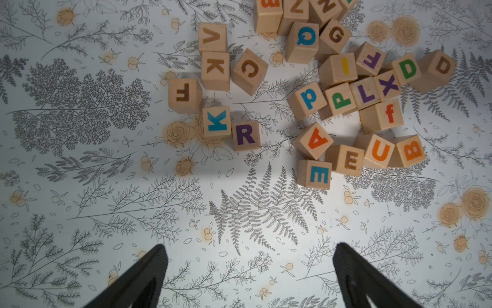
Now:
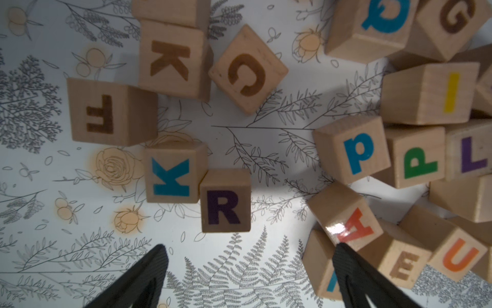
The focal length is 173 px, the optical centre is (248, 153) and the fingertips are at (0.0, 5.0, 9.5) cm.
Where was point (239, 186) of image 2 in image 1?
[251, 122]
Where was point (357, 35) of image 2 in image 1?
[296, 47]
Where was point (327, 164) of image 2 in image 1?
[297, 114]
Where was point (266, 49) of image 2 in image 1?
[257, 57]
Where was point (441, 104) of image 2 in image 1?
[342, 71]
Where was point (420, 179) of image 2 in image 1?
[344, 109]
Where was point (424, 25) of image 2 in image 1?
[324, 40]
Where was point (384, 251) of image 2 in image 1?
[338, 154]
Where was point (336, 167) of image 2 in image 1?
[300, 108]
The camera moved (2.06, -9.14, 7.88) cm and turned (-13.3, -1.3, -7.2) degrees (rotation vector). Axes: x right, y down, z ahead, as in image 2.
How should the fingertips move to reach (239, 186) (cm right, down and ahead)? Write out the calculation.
Match in image 1: (251, 122)
Lens distortion: small
With the camera's turn undone = (251, 122) rotated by (13.3, 1.3, 7.2) degrees = (262, 79)
Disparity in y = 79 − 186 = -107 px
Pixels from centre = 79 − 153 = -74 px
Depth = (focal length × move down − pixels from centre × move ahead) / disparity = (173 × (-9.14) − (-74) × 7.88) / (-107) = (-1581.22 − (-583.12)) / (-107) = -998.1 / (-107) = 9.3 cm
Right of the camera = (x − centre x) × depth / focal length = (239 − 248) × 9.3 / 173 = -0.5 cm
Down from the camera = (y − centre y) × depth / focal length = (186 − 153) × 9.3 / 173 = 1.8 cm
From the fingertips = (right, down, depth) − fingertips = (-0.5, 1.8, 9.3) − (0.0, 5.0, 9.5) = (-0.5, -3.2, -0.2) cm
Between the fingers? no
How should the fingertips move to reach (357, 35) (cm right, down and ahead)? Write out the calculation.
Match in image 1: (296, 47)
Lens distortion: small, but non-square pixels can throw off triangulation
Depth by eye ≈ 8.6 cm
Right of the camera ≈ 5.5 cm
Down from the camera ≈ -5.5 cm
From the fingertips = (right, down, depth) − fingertips = (5.5, -5.5, 8.6) − (0.0, 5.0, 9.5) = (5.5, -10.5, -0.9) cm
Between the fingers? no
